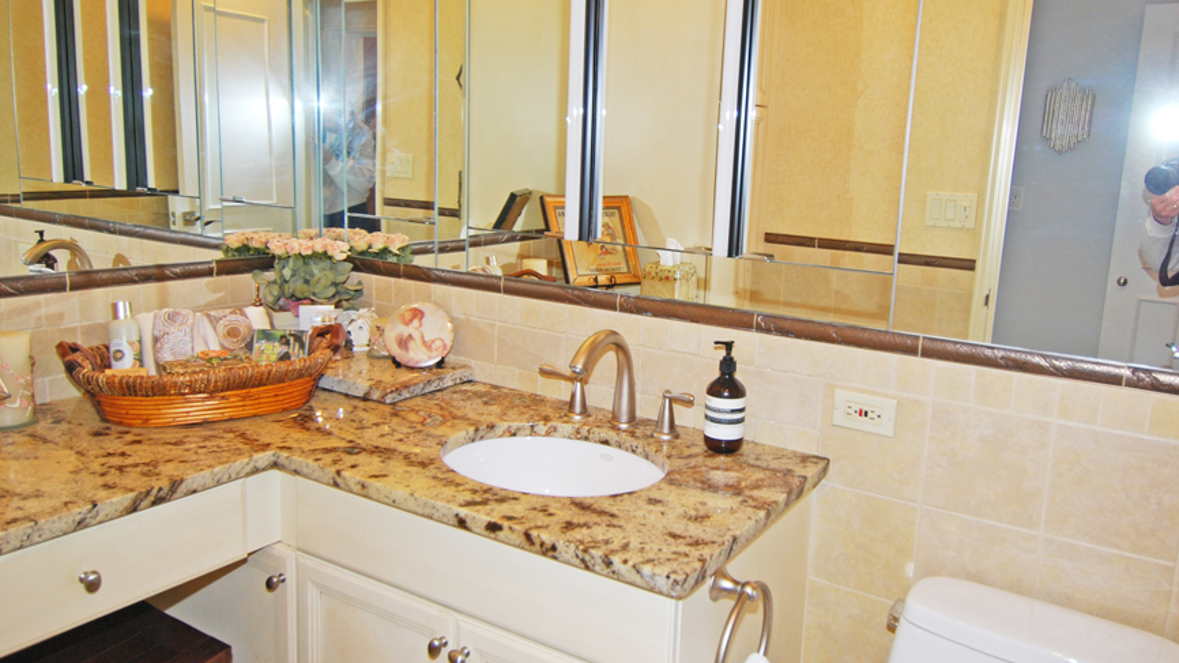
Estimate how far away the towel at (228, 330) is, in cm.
181.0
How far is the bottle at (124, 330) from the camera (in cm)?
167.6
